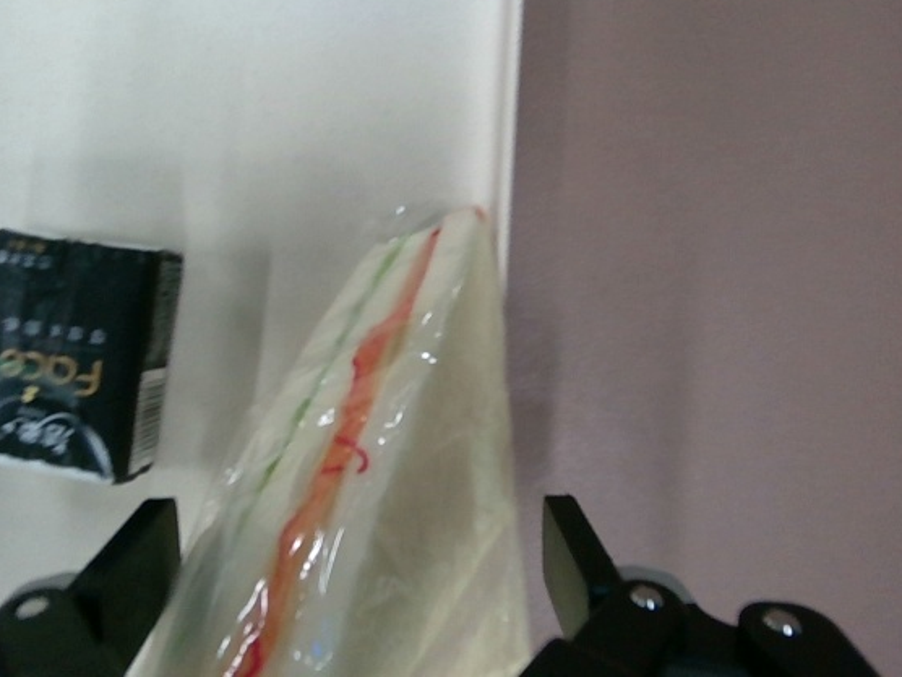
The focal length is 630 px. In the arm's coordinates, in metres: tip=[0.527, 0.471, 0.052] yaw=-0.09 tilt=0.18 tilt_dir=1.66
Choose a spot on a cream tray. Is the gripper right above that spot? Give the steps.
Cream tray: pixel (205, 93)
Where the gripper would land: (367, 503)
Gap right in the image ≈ -0.061 m
Gap up in the image ≈ 0.128 m
Image right, in the arm's axes = (cos(yaw), sin(yaw)) = (cos(-0.09), sin(-0.09)) = (0.996, -0.090)
Image up, in the arm's axes = (-sin(yaw), cos(yaw)) = (0.090, 0.996)
Move = gap right × image right + gap up × image up = -0.061 × (0.996, -0.090) + 0.128 × (0.090, 0.996) = (-0.049, 0.133) m
New position = tip + move = (0.527, 0.471) + (-0.049, 0.133) = (0.478, 0.604) m
Distance to move = √((-0.049)² + 0.133²) = 0.142 m
Lined up (within 0.02 m)? 0.142 ≥ 0.02, so no
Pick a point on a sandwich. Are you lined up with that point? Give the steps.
Sandwich: pixel (367, 466)
Where the gripper would land: (367, 503)
Gap right in the image ≈ 0.002 m
Gap up in the image ≈ 0.012 m
Image right, in the arm's axes = (cos(yaw), sin(yaw)) = (cos(-0.09), sin(-0.09)) = (0.996, -0.090)
Image up, in the arm's axes = (-sin(yaw), cos(yaw)) = (0.090, 0.996)
Move = gap right × image right + gap up × image up = 0.002 × (0.996, -0.090) + 0.012 × (0.090, 0.996) = (0.003, 0.012) m
New position = tip + move = (0.527, 0.471) + (0.003, 0.012) = (0.530, 0.483) m
Distance to move = √(0.003² + 0.012²) = 0.012 m
Lined up (within 0.02 m)? 0.012 < 0.02, so yes
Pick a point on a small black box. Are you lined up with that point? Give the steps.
Small black box: pixel (70, 361)
Where the gripper would land: (367, 503)
Gap right in the image ≈ -0.094 m
Gap up in the image ≈ 0.035 m
Image right, in the arm's axes = (cos(yaw), sin(yaw)) = (cos(-0.09), sin(-0.09)) = (0.996, -0.090)
Image up, in the arm's axes = (-sin(yaw), cos(yaw)) = (0.090, 0.996)
Move = gap right × image right + gap up × image up = -0.094 × (0.996, -0.090) + 0.035 × (0.090, 0.996) = (-0.090, 0.043) m
New position = tip + move = (0.527, 0.471) + (-0.090, 0.043) = (0.437, 0.514) m
Distance to move = √((-0.090)² + 0.043²) = 0.100 m
Lined up (within 0.02 m)? 0.100 ≥ 0.02, so no
